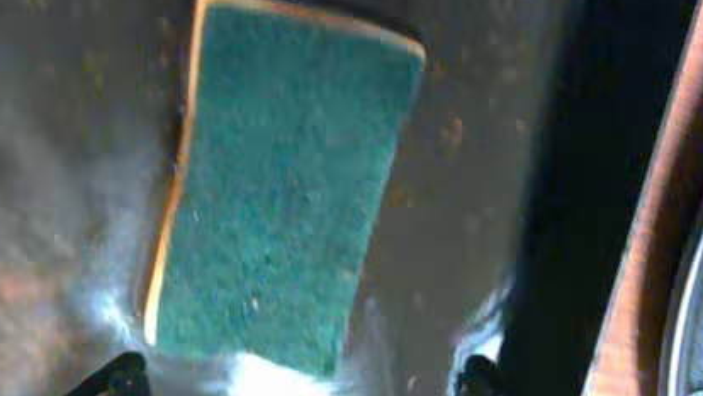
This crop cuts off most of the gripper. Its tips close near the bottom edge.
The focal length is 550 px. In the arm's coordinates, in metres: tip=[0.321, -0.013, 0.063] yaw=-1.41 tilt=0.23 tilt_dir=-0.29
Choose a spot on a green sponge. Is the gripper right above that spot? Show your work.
Green sponge: pixel (304, 75)
Where the gripper would land: (282, 279)
Gap right in the image ≈ 0.005 m
Gap up in the image ≈ 0.051 m
Image right, in the arm's axes = (cos(yaw), sin(yaw)) = (cos(-1.41), sin(-1.41)) = (0.160, -0.987)
Image up, in the arm's axes = (-sin(yaw), cos(yaw)) = (0.987, 0.160)
Move = gap right × image right + gap up × image up = 0.005 × (0.160, -0.987) + 0.051 × (0.987, 0.160) = (0.051, 0.003) m
New position = tip + move = (0.321, -0.013) + (0.051, 0.003) = (0.372, -0.010) m
Distance to move = √(0.051² + 0.003²) = 0.051 m
Lined up (within 0.02 m)? 0.051 ≥ 0.02, so no
